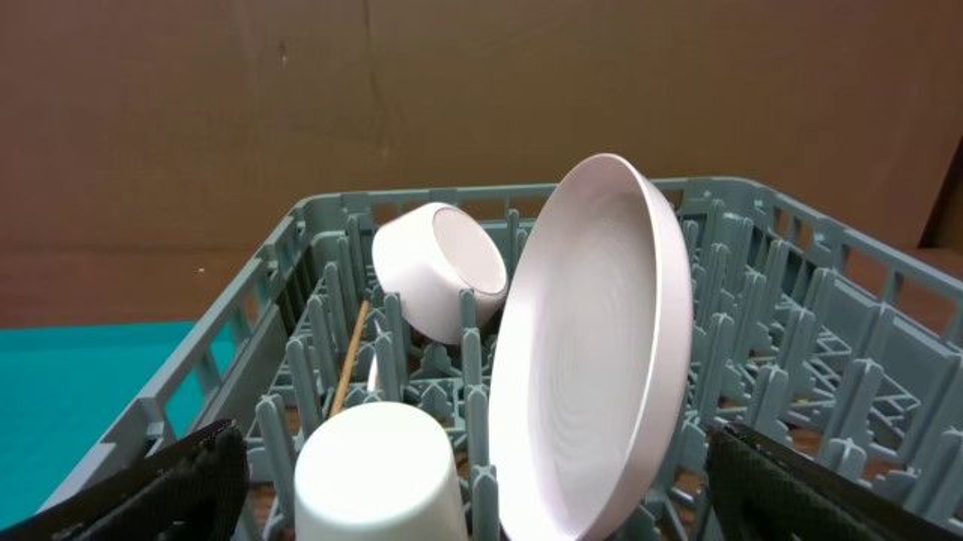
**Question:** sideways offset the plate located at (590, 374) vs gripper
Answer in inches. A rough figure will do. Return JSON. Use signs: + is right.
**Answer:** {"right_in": 2}

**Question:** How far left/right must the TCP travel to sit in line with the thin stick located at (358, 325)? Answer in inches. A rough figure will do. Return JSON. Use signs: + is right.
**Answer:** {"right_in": -4}

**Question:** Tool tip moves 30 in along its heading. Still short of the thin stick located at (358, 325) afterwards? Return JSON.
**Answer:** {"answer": false}

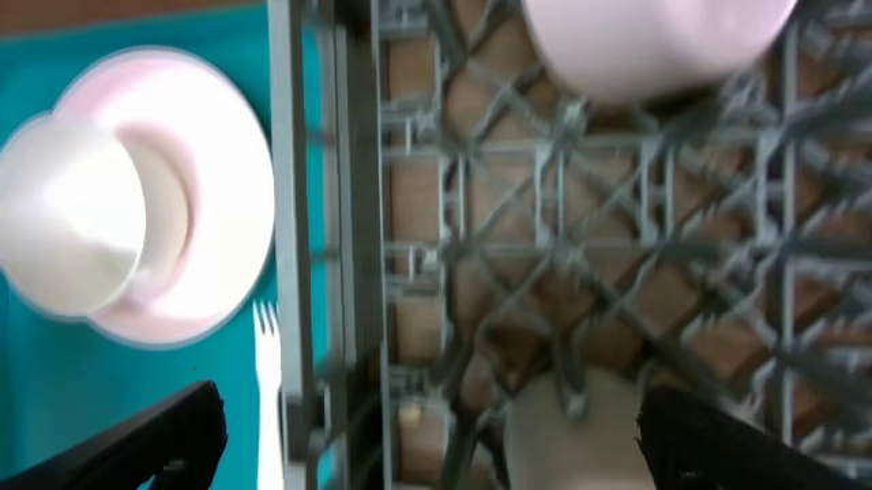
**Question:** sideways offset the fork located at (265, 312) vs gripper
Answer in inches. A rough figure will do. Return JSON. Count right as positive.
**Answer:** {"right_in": -4}

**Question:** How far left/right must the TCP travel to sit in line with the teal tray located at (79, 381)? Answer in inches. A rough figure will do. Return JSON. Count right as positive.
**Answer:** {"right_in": -10}

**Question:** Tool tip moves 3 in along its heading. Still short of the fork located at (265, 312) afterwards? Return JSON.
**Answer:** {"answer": true}

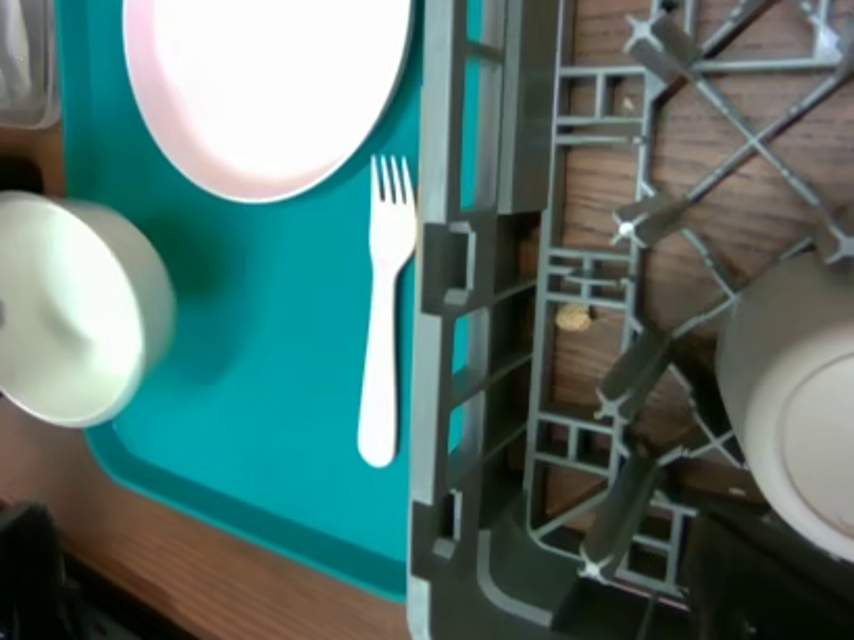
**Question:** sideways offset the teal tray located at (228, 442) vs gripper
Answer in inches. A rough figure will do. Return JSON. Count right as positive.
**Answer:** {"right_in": -4}

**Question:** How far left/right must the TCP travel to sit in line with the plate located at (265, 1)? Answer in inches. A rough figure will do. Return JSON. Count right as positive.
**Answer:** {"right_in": -2}

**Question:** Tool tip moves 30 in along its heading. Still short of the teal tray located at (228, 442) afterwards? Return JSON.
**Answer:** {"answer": false}

